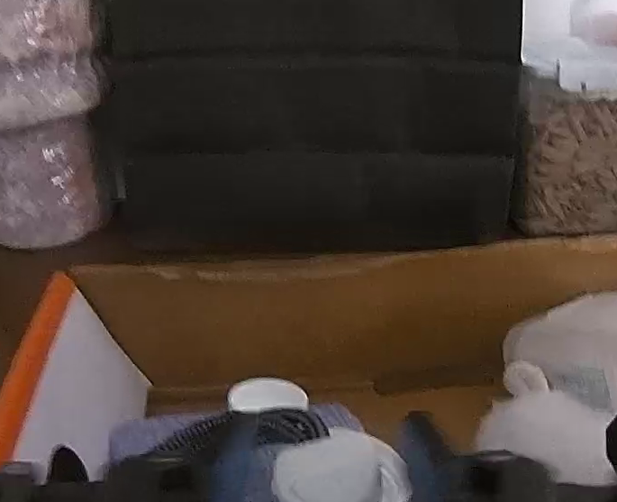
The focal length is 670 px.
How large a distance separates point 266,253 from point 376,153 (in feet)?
0.328

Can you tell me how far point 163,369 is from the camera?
0.299 m

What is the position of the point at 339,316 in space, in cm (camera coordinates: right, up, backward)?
(1.3, -2.9, -29.5)

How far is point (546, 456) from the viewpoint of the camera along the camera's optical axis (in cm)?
20.8

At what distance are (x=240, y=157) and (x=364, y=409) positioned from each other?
0.198 metres

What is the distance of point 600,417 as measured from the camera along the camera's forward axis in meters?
0.213

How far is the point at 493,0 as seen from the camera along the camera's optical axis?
374mm

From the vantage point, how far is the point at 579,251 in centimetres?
29.0

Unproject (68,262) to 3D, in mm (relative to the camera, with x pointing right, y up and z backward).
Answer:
(-165, -8, -443)

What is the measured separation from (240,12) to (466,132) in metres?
0.160

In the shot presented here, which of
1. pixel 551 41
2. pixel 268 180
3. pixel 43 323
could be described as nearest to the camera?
pixel 43 323

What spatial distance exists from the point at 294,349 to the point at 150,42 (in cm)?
22.2

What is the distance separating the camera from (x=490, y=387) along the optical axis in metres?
0.309

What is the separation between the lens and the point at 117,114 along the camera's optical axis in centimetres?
42.1

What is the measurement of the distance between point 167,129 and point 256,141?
5.9cm

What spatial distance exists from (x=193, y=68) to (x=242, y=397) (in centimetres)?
23.6

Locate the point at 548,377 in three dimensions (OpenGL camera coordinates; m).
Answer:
(0.094, -0.049, -0.249)

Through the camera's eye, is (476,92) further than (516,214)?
No

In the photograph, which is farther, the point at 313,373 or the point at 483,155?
the point at 483,155

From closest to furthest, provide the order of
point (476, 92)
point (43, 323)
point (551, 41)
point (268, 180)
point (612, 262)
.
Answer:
point (43, 323), point (612, 262), point (476, 92), point (268, 180), point (551, 41)

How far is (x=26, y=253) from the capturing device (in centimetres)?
45.4

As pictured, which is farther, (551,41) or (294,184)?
(551,41)

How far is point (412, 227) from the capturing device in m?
0.442
